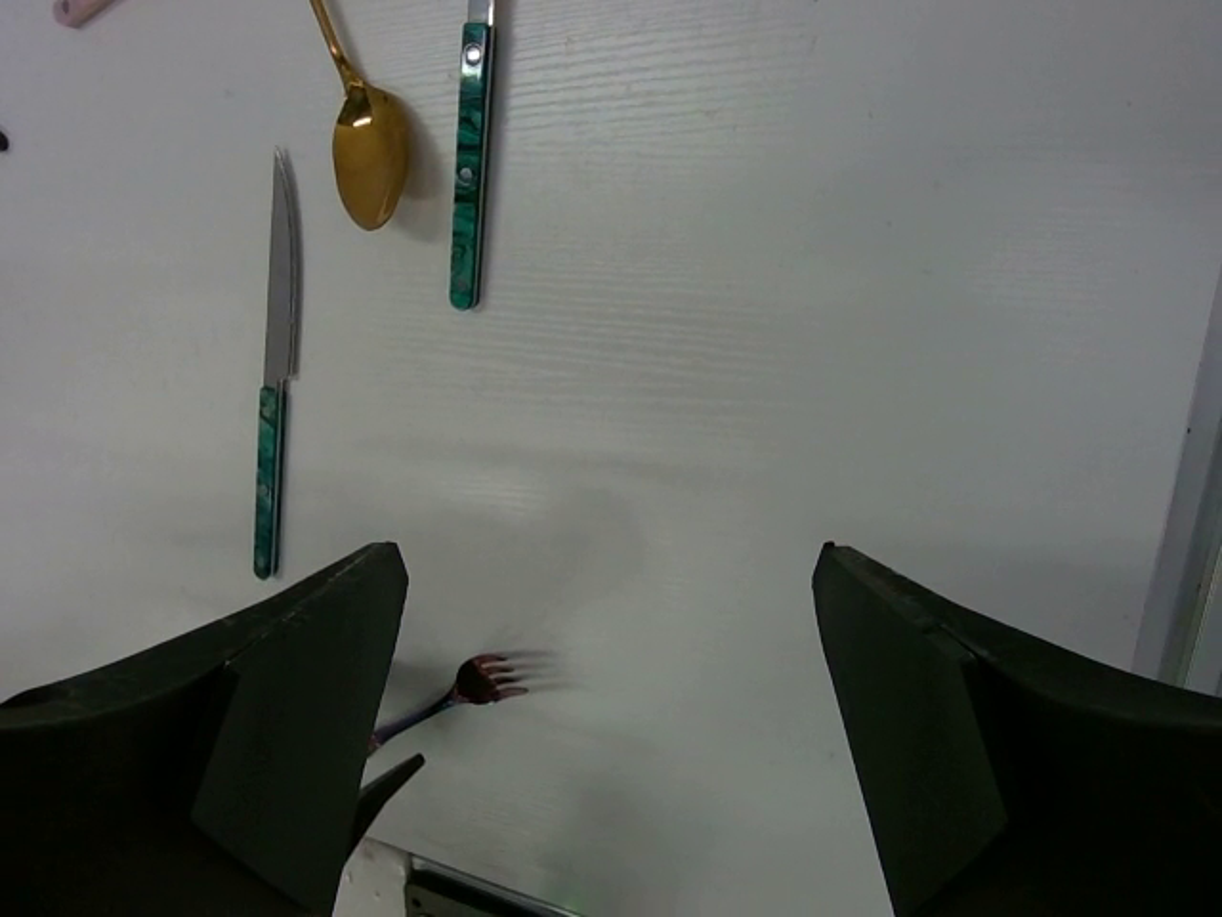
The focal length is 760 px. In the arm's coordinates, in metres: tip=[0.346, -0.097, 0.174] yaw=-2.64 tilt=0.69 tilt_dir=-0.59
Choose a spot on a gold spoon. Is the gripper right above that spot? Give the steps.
Gold spoon: pixel (371, 125)
Where the gripper would land: (764, 407)
Error right in the picture ≈ -0.166 m
Error up in the picture ≈ 0.115 m
Picture right, in the arm's axes = (cos(yaw), sin(yaw)) = (cos(-2.64), sin(-2.64)) = (-0.877, -0.481)
Picture up, in the arm's axes = (-sin(yaw), cos(yaw)) = (0.481, -0.877)
Move = error right × picture right + error up × picture up = -0.166 × (-0.877, -0.481) + 0.115 × (0.481, -0.877) = (0.201, -0.021) m
New position = tip + move = (0.346, -0.097) + (0.201, -0.021) = (0.547, -0.118) m
Distance to move = √(0.201² + (-0.021)²) = 0.202 m
Lined up (within 0.02 m)? 0.202 ≥ 0.02, so no
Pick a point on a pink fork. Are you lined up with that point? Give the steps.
Pink fork: pixel (485, 679)
Where the gripper would land: (764, 407)
Error right in the picture ≈ -0.140 m
Error up in the picture ≈ -0.153 m
Picture right, in the arm's axes = (cos(yaw), sin(yaw)) = (cos(-2.64), sin(-2.64)) = (-0.877, -0.481)
Picture up, in the arm's axes = (-sin(yaw), cos(yaw)) = (0.481, -0.877)
Move = error right × picture right + error up × picture up = -0.140 × (-0.877, -0.481) + (-0.153) × (0.481, -0.877) = (0.049, 0.202) m
New position = tip + move = (0.346, -0.097) + (0.049, 0.202) = (0.395, 0.105) m
Distance to move = √(0.049² + 0.202²) = 0.208 m
Lined up (within 0.02 m)? 0.208 ≥ 0.02, so no
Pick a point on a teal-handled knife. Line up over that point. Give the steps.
Teal-handled knife: pixel (287, 243)
Where the gripper would land: (764, 407)
Error right in the picture ≈ -0.238 m
Error up in the picture ≈ 0.069 m
Picture right, in the arm's axes = (cos(yaw), sin(yaw)) = (cos(-2.64), sin(-2.64)) = (-0.877, -0.481)
Picture up, in the arm's axes = (-sin(yaw), cos(yaw)) = (0.481, -0.877)
Move = error right × picture right + error up × picture up = -0.238 × (-0.877, -0.481) + 0.069 × (0.481, -0.877) = (0.242, 0.054) m
New position = tip + move = (0.346, -0.097) + (0.242, 0.054) = (0.588, -0.043) m
Distance to move = √(0.242² + 0.054²) = 0.248 m
Lined up before the move (within 0.02 m)? 0.248 ≥ 0.02, so no
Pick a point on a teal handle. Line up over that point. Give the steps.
Teal handle: pixel (273, 400)
Where the gripper would land: (764, 407)
Error right in the picture ≈ -0.256 m
Error up in the picture ≈ -0.010 m
Picture right, in the arm's axes = (cos(yaw), sin(yaw)) = (cos(-2.64), sin(-2.64)) = (-0.877, -0.481)
Picture up, in the arm's axes = (-sin(yaw), cos(yaw)) = (0.481, -0.877)
Move = error right × picture right + error up × picture up = -0.256 × (-0.877, -0.481) + (-0.010) × (0.481, -0.877) = (0.220, 0.132) m
New position = tip + move = (0.346, -0.097) + (0.220, 0.132) = (0.566, 0.035) m
Distance to move = √(0.220² + 0.132²) = 0.257 m
Lined up before the move (within 0.02 m)? 0.257 ≥ 0.02, so no
